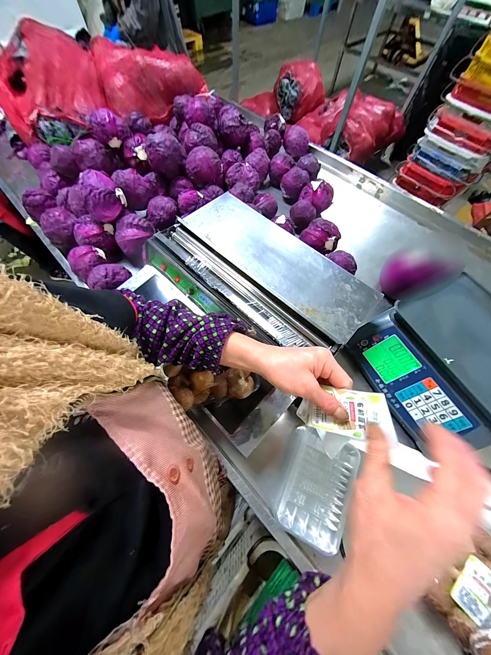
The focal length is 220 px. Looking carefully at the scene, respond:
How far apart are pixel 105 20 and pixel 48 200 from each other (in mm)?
1297

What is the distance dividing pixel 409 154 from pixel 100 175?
76.26 inches

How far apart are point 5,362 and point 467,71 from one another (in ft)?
7.29

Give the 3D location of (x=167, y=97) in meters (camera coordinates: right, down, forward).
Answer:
(-0.299, -0.882, 0.826)

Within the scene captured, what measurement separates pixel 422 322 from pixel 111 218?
841 millimetres

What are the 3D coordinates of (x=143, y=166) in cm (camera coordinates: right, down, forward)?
(-33.8, -53.4, 71.4)

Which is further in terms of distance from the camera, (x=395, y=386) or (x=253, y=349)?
(x=395, y=386)

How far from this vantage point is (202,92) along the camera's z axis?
88.2 centimetres

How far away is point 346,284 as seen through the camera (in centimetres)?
48.1

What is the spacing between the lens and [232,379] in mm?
386

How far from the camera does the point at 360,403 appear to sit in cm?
23.8

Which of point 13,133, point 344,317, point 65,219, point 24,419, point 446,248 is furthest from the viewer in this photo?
point 13,133

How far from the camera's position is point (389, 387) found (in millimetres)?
511

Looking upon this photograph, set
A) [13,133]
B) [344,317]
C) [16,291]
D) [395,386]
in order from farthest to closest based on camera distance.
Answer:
[13,133] > [395,386] > [344,317] > [16,291]

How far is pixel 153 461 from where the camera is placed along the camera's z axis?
19.7 centimetres

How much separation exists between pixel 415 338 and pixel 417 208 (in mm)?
630

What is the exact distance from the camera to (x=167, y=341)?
0.29 m

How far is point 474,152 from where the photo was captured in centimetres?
125.9

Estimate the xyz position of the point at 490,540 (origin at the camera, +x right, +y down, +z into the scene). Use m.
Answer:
(0.432, 0.375, 0.379)

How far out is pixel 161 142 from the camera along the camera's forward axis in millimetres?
630

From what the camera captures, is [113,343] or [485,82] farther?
[485,82]

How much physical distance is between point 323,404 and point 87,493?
227 millimetres

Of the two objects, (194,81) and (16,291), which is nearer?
(16,291)
